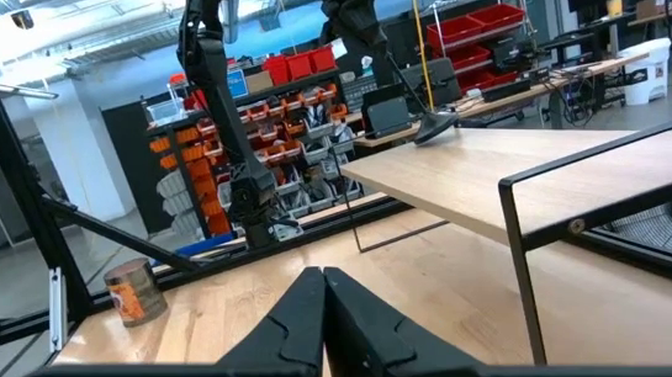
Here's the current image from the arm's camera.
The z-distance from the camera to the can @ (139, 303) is 64cm.
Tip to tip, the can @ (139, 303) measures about 10cm.
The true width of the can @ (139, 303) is 7cm.
